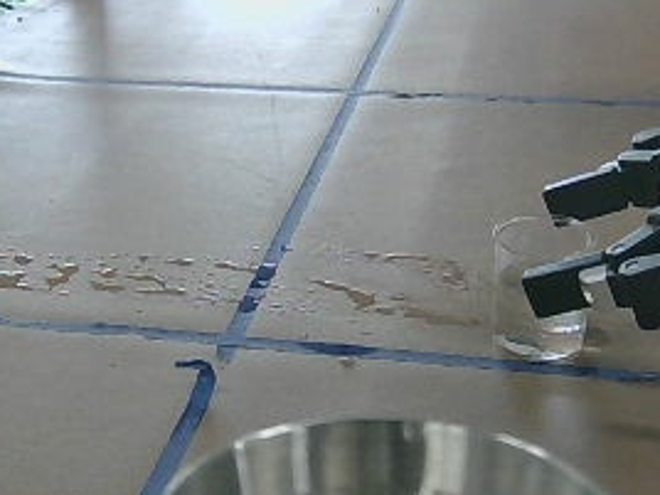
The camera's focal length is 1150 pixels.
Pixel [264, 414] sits 53.0 centimeters from the camera.
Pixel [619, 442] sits 50.7 centimeters from the camera.
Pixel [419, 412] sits 53.0 centimeters from the camera.
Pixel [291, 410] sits 53.3 centimeters from the camera.
